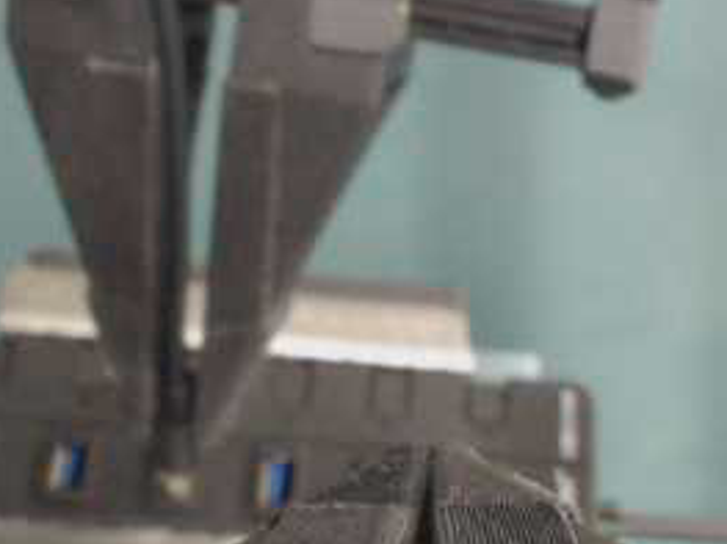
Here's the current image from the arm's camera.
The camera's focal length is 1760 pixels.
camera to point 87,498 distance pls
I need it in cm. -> 34.3
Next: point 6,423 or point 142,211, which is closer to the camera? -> point 142,211
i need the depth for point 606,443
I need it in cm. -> 42.2
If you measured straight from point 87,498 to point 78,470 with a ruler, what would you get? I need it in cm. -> 0.7
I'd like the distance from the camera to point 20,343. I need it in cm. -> 36.5
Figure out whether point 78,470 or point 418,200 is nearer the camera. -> point 78,470
